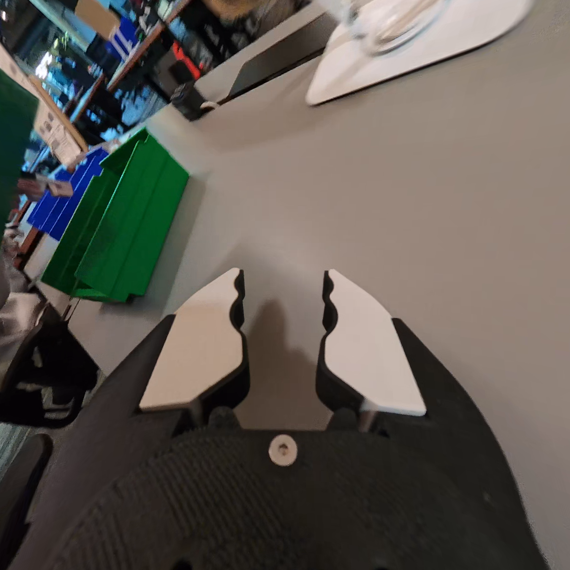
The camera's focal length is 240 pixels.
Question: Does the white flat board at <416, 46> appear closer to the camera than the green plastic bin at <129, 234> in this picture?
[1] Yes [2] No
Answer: [1] Yes

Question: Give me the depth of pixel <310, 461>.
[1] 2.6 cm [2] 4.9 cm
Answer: [2] 4.9 cm

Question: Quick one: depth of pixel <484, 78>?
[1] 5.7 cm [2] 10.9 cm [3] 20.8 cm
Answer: [3] 20.8 cm

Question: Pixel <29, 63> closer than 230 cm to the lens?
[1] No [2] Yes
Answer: [1] No

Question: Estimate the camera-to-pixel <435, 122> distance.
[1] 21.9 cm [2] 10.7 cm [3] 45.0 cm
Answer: [1] 21.9 cm

